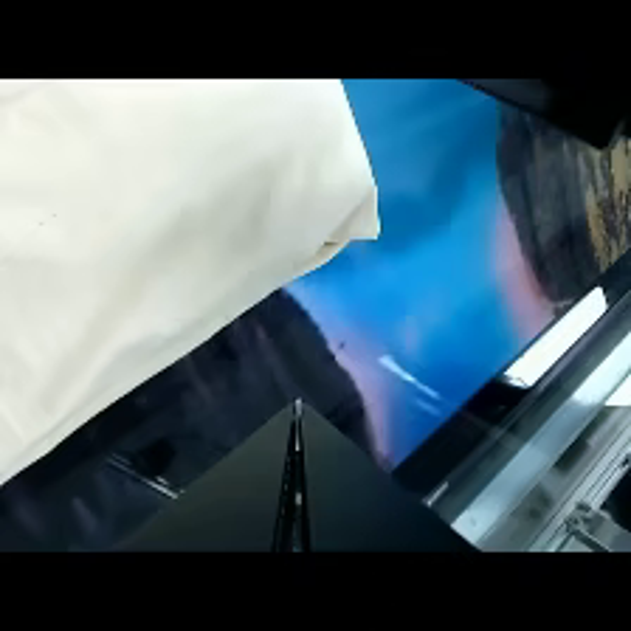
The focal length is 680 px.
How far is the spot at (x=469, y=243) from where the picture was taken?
~578 mm
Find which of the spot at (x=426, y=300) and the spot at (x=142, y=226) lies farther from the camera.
the spot at (x=426, y=300)
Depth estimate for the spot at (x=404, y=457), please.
~548 mm
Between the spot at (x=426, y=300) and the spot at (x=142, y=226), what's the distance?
~257 mm
